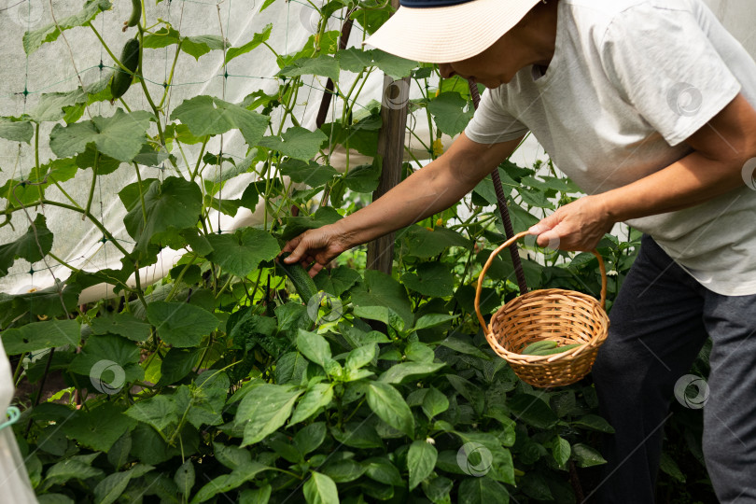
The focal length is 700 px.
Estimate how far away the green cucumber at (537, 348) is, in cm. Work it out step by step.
Edges: (524, 347), (556, 347)
Physical size ≈ 7.4 cm
Size in the image = 556 − 524 = 32 px
Distance = focal length × physical size ÷ size in the image = 700 × 7.4 ÷ 32 = 161.9 cm
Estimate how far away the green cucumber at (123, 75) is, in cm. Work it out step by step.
Edges: (137, 38), (114, 99)
Physical size ≈ 14.2 cm
Size in the image = √((137 − 114)² + (99 − 38)²) = 65 px
Distance = focal length × physical size ÷ size in the image = 700 × 14.2 ÷ 65 = 152.9 cm
